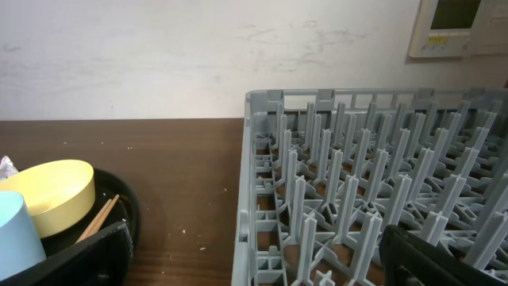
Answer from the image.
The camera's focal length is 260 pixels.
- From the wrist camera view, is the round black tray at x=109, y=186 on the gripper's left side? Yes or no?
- Yes
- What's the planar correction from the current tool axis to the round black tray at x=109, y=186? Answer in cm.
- It's 21.1 centimeters to the left and 14.5 centimeters down.
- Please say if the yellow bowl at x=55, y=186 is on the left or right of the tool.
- Left, as far as I can tell.
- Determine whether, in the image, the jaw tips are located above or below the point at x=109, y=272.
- In the image, the jaw tips are above the point at x=109, y=272.
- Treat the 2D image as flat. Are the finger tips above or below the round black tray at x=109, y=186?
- The finger tips appear below the round black tray at x=109, y=186 in the 2D image.
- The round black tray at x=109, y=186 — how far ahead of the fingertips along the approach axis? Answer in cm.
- 24.4 centimeters along the approach axis.
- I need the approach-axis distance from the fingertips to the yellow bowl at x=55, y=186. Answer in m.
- About 0.236 meters.
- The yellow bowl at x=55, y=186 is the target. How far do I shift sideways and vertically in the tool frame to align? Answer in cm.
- To line the gripper up with the yellow bowl at x=55, y=186 in its own frame, it should move 28.5 centimeters to the left and 14.1 centimeters down.
